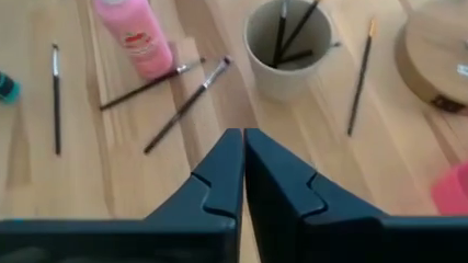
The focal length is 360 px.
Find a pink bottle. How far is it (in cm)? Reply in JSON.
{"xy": [121, 2], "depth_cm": 31.9}
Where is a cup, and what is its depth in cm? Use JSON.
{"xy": [281, 83], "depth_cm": 34.3}
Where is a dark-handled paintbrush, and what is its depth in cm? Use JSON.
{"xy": [225, 63], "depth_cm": 44.1}
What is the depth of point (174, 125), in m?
0.418
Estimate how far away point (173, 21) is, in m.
0.476
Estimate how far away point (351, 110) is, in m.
0.404
